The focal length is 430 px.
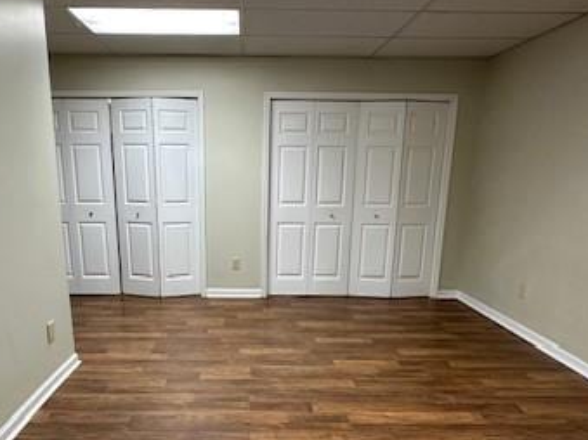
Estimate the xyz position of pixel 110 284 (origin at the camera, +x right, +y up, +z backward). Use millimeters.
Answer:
(-2014, -728, -4480)

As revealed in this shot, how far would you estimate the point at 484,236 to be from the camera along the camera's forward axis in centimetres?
442

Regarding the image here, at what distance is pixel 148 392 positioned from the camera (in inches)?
96.9

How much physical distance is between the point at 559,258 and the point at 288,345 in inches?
82.1

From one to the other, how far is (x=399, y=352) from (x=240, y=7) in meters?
2.65

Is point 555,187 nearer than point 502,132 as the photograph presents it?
Yes

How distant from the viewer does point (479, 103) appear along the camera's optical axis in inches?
183

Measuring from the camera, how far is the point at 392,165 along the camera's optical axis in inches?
183

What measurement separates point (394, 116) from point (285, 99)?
3.59ft

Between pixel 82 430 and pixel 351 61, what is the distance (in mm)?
3886

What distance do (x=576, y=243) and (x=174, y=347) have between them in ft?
9.75

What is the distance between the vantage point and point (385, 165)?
4.63m

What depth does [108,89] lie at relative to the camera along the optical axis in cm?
423

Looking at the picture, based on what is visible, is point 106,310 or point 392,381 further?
point 106,310

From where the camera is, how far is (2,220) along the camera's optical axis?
1957 millimetres

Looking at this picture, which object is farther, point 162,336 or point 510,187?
point 510,187

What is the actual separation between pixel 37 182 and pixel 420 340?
2.99m

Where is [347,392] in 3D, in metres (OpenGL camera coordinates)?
(0.32, -1.08, -2.60)

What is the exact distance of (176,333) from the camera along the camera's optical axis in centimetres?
346

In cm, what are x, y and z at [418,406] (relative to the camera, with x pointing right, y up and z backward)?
(71, -110, -249)

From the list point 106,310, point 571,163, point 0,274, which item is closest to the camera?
point 0,274

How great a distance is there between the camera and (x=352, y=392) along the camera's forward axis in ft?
8.54

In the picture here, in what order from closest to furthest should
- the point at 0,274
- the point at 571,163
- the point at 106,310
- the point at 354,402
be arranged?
1. the point at 0,274
2. the point at 354,402
3. the point at 571,163
4. the point at 106,310
